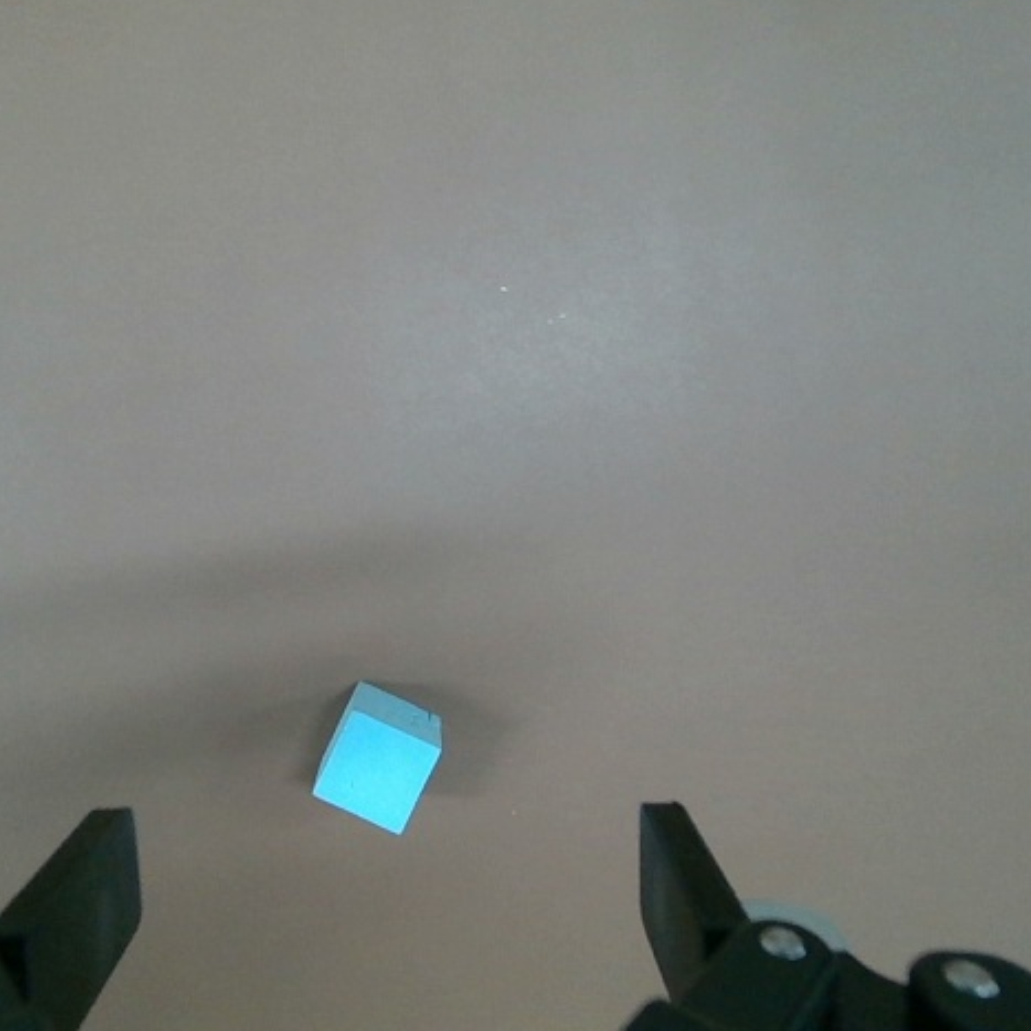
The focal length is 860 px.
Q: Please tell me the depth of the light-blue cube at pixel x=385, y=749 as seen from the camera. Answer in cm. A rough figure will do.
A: 50 centimeters
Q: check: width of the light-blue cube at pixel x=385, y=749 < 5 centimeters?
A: nope
